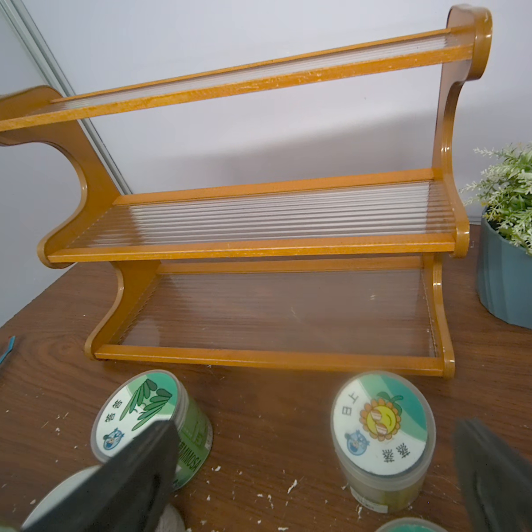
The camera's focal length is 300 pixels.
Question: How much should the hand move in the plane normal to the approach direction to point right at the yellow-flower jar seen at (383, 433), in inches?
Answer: 2.5 to the right, then 5.2 down

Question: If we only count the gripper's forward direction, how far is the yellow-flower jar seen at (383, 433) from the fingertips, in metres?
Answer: 0.098

